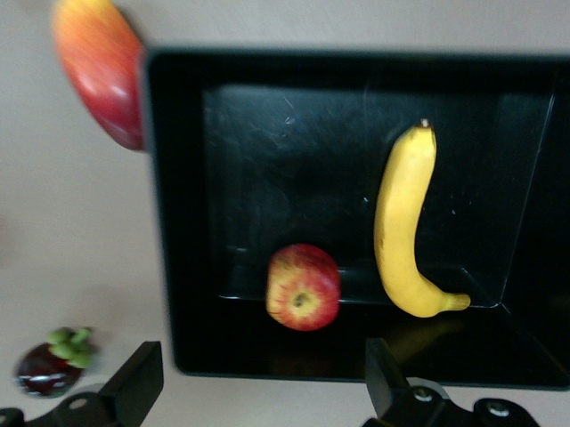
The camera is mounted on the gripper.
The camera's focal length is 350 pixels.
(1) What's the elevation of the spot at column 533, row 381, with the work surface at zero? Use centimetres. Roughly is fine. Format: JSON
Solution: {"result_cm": 10}
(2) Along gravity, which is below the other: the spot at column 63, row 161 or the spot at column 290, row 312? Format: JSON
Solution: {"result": "spot at column 63, row 161"}
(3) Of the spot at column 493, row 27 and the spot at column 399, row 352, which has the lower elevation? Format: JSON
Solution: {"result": "spot at column 493, row 27"}
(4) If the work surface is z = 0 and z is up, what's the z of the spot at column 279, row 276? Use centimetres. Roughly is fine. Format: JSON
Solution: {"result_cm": 6}
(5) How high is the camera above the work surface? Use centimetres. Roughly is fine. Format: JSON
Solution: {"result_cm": 32}
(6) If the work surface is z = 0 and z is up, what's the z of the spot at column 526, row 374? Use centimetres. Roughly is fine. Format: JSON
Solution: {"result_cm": 9}
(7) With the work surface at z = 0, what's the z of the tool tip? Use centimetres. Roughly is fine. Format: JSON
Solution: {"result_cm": 18}
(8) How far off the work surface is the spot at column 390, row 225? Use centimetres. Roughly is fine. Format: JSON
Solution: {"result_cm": 4}
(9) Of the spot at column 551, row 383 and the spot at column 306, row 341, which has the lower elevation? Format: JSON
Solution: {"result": "spot at column 306, row 341"}
